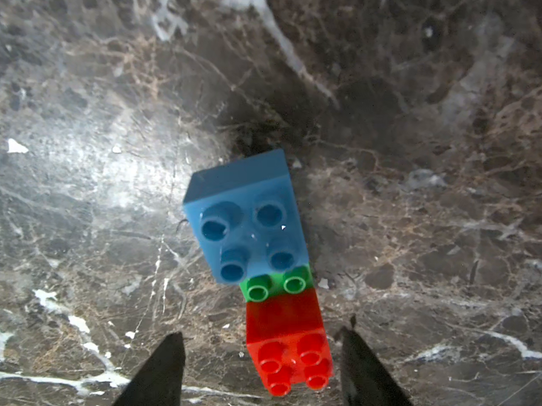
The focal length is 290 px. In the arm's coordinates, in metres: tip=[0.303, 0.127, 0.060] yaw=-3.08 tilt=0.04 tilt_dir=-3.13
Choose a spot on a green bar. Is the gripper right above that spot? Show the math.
Green bar: pixel (276, 283)
Going straight down, the gripper lands at: (255, 284)
Gap right in the image ≈ 0.009 m
Gap up in the image ≈ -0.002 m
Image right, in the arm's axes = (cos(yaw), sin(yaw)) = (cos(-3.08), sin(-3.08)) = (-0.998, -0.062)
Image up, in the arm's axes = (-sin(yaw), cos(yaw)) = (0.062, -0.998)
Move = gap right * image right + gap up * image up = 0.009 * (-0.998, -0.062) + (-0.002) * (0.062, -0.998) = (-0.009, 0.001) m
Target = tip + move = (0.303, 0.127) + (-0.009, 0.001) = (0.294, 0.128) m
Length of the move = sqrt((-0.009)^2 + 0.001^2) = 0.009 m
Lined up (within 0.02 m)? 0.009 < 0.02, so yes
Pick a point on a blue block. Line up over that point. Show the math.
Blue block: pixel (263, 257)
Going straight down, the gripper lands at: (255, 284)
Gap right in the image ≈ 0.002 m
Gap up in the image ≈ 0.029 m
Image right, in the arm's axes = (cos(yaw), sin(yaw)) = (cos(-3.08), sin(-3.08)) = (-0.998, -0.062)
Image up, in the arm's axes = (-sin(yaw), cos(yaw)) = (0.062, -0.998)
Move = gap right * image right + gap up * image up = 0.002 * (-0.998, -0.062) + 0.029 * (0.062, -0.998) = (0.000, -0.029) m
Target = tip + move = (0.303, 0.127) + (0.000, -0.029) = (0.303, 0.098) m
Length of the move = sqrt(0.000^2 + (-0.029)^2) = 0.029 m
Lined up before moving (within 0.02 m)? 0.029 >= 0.02, so no
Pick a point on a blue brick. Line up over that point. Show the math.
Blue brick: pixel (246, 219)
Going straight down, the gripper lands at: (255, 284)
Gap right in the image ≈ -0.003 m
Gap up in the image ≈ 0.042 m
Image right, in the arm's axes = (cos(yaw), sin(yaw)) = (cos(-3.08), sin(-3.08)) = (-0.998, -0.062)
Image up, in the arm's axes = (-sin(yaw), cos(yaw)) = (0.062, -0.998)
Move = gap right * image right + gap up * image up = -0.003 * (-0.998, -0.062) + 0.042 * (0.062, -0.998) = (0.006, -0.042) m
Target = tip + move = (0.303, 0.127) + (0.006, -0.042) = (0.309, 0.085) m
Length of the move = sqrt(0.006^2 + (-0.042)^2) = 0.042 m
Lined up before moving (within 0.02 m)? 0.042 >= 0.02, so no
